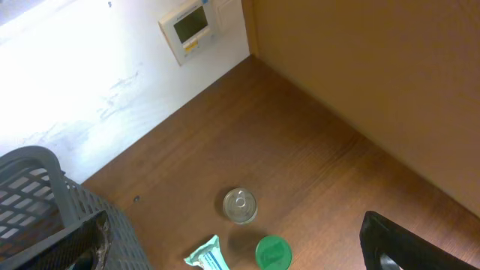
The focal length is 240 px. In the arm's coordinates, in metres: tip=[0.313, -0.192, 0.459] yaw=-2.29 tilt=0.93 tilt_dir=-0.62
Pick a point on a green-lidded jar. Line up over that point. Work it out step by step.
Green-lidded jar: pixel (274, 255)
Going straight down, the gripper lands at: (268, 256)
Error right in the image ≈ 0.009 m
Error up in the image ≈ 0.002 m
Image right, in the arm's axes = (cos(yaw), sin(yaw)) = (cos(-2.29), sin(-2.29)) = (-0.659, -0.752)
Image up, in the arm's axes = (-sin(yaw), cos(yaw)) = (0.752, -0.659)
Move = error right · image right + error up · image up = 0.009 · (-0.659, -0.752) + 0.002 · (0.752, -0.659) = (-0.004, -0.008) m
Goal = tip + move = (0.313, -0.192) + (-0.004, -0.008) = (0.309, -0.200) m
Distance to move = √((-0.004)² + (-0.008)²) = 0.009 m
Lined up already (within 0.02 m)? 0.009 < 0.02, so yes
